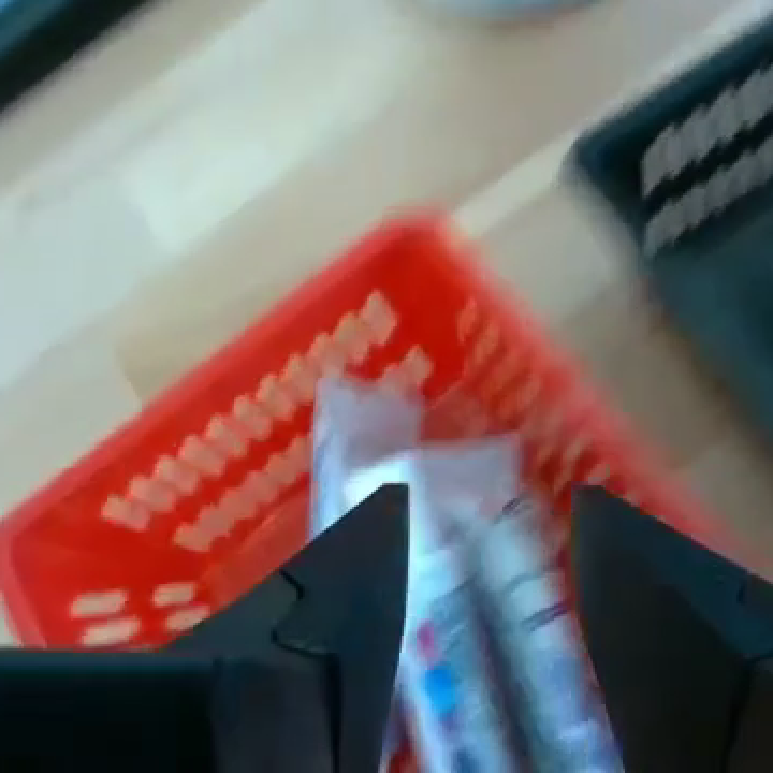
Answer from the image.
- Which way should the end effector shift to line up with the black basket located at (720, 172), left or right?
= right
